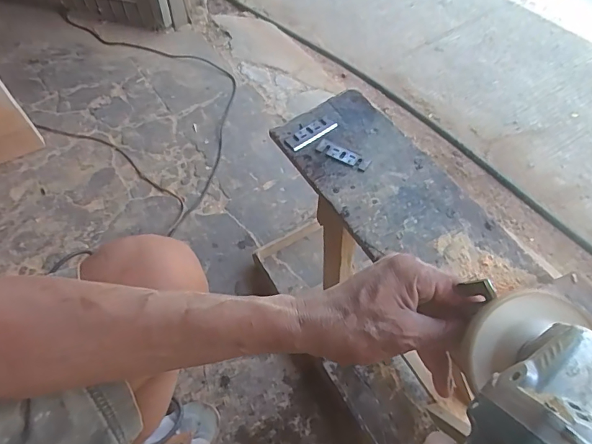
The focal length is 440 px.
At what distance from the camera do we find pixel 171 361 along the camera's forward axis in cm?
34.9

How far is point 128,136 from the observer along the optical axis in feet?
4.09

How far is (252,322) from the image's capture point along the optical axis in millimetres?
331

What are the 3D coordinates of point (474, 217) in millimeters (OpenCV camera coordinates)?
(232, -5, 569)

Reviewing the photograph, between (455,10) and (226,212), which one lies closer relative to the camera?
(226,212)

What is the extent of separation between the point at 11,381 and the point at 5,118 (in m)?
1.00

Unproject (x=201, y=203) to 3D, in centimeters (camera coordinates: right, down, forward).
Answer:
(-24.0, -4.6, 110.7)

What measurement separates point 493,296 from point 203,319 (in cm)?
21.4

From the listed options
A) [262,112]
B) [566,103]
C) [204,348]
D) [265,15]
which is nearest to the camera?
[204,348]

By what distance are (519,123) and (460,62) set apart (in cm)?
34.8

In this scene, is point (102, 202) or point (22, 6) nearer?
point (102, 202)

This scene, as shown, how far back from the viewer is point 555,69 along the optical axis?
1.60 metres

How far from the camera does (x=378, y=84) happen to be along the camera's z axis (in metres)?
1.62

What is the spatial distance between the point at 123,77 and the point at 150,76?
80 millimetres

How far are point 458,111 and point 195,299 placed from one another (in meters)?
1.40

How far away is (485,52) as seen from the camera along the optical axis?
1.67m

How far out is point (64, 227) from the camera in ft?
3.51

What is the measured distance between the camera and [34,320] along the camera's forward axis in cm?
32.3

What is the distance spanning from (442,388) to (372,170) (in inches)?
13.37

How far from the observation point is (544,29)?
5.700 ft

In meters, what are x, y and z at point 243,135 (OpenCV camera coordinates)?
(-0.148, -0.245, 1.237)

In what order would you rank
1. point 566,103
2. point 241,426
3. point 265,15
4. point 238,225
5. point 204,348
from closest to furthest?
1. point 204,348
2. point 241,426
3. point 238,225
4. point 566,103
5. point 265,15

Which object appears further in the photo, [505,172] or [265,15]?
[265,15]
